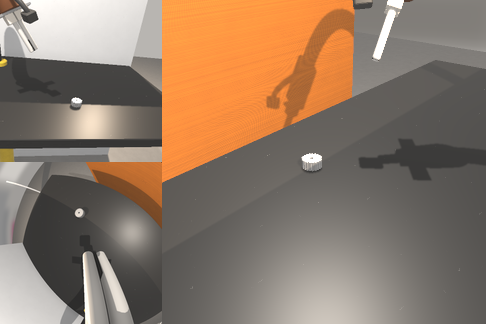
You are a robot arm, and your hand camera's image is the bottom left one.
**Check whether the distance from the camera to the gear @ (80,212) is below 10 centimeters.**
Nope

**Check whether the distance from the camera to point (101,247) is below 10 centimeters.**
Nope

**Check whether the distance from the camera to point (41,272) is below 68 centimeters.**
Yep

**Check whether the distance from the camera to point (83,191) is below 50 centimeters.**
Yep

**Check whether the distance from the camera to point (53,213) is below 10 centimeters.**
Nope

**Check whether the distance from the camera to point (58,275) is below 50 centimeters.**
Yep

